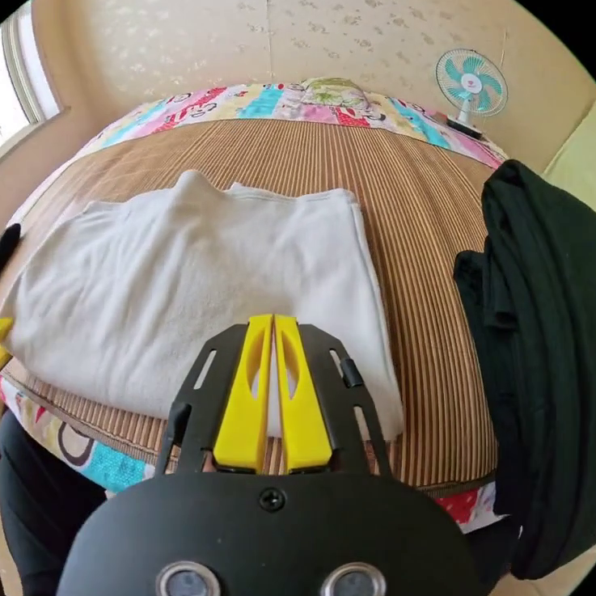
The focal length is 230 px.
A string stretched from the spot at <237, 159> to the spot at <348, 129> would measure 0.372 m.
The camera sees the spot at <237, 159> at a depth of 0.450 m.
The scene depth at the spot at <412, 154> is 0.515 m.
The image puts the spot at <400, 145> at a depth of 0.542 m.
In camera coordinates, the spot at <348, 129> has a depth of 0.582 m.
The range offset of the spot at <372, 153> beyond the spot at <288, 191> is 0.115 m.
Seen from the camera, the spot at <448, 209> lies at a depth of 0.388 m.
